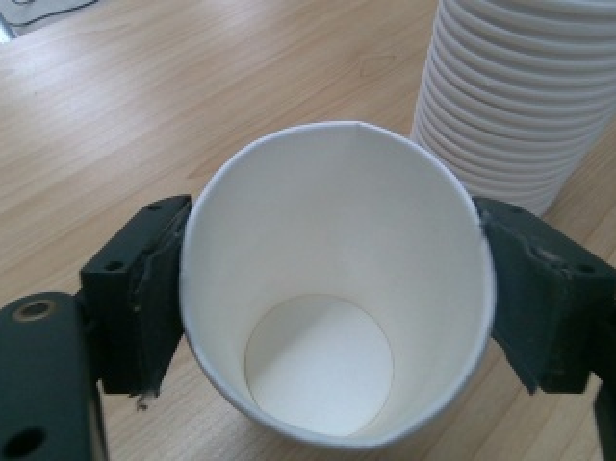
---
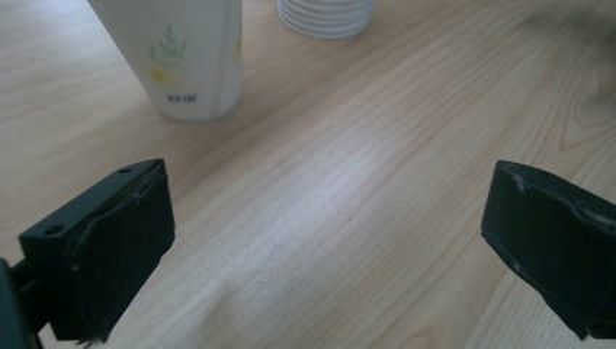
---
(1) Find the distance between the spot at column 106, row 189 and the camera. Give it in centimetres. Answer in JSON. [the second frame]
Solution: {"value_cm": 7.1}
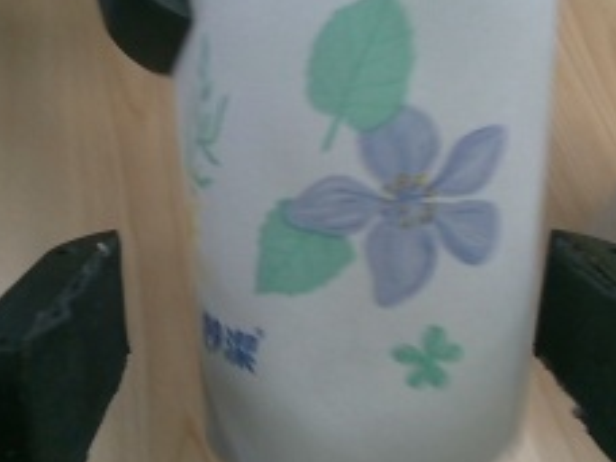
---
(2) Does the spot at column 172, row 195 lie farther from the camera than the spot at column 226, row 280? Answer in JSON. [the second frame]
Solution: {"value": true}
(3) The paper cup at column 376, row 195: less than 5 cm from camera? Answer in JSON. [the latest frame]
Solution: {"value": false}
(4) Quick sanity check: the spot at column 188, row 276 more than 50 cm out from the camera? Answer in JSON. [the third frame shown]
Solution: {"value": false}
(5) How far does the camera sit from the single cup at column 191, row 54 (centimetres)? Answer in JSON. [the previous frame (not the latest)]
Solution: {"value_cm": 13.6}
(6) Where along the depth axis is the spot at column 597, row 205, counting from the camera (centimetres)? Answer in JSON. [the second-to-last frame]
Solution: {"value_cm": 6.5}
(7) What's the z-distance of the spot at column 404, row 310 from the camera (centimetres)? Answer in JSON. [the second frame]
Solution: {"value_cm": 12.6}
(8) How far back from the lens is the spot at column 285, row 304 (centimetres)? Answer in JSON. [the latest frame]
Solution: {"value_cm": 10.3}
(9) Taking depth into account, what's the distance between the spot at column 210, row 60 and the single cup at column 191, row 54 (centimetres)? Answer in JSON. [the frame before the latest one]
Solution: {"value_cm": 1.0}
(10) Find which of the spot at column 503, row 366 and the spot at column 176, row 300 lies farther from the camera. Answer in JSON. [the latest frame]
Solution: {"value": "spot at column 176, row 300"}
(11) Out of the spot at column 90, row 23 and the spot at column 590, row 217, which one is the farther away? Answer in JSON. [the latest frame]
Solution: {"value": "spot at column 90, row 23"}
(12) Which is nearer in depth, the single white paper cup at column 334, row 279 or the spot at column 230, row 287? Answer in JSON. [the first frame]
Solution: {"value": "spot at column 230, row 287"}
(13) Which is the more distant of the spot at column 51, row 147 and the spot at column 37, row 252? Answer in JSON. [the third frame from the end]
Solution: {"value": "spot at column 51, row 147"}
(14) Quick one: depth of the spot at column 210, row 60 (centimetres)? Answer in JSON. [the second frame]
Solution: {"value_cm": 14.3}
